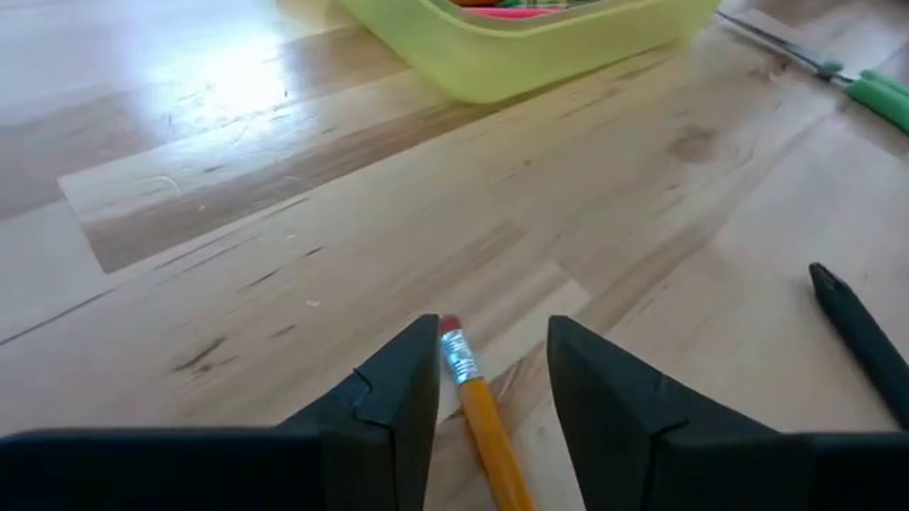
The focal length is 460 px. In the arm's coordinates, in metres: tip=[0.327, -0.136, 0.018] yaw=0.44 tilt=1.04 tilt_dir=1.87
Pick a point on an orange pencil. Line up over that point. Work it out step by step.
Orange pencil: pixel (480, 413)
Where the gripper would land: (476, 377)
Offset right in the picture ≈ 0.001 m
Offset up in the picture ≈ -0.010 m
Picture right, in the arm's axes = (cos(yaw), sin(yaw)) = (cos(0.44), sin(0.44)) = (0.905, 0.426)
Picture up, in the arm's axes = (-sin(yaw), cos(yaw)) = (-0.426, 0.905)
Move = offset right × picture right + offset up × picture up = 0.001 × (0.905, 0.426) + (-0.010) × (-0.426, 0.905) = (0.005, -0.009) m
Target = tip + move = (0.327, -0.136) + (0.005, -0.009) = (0.332, -0.145) m
Length of the move = √(0.005² + (-0.009)²) = 0.010 m
Lined up to begin with (within 0.02 m)? 0.010 < 0.02, so yes
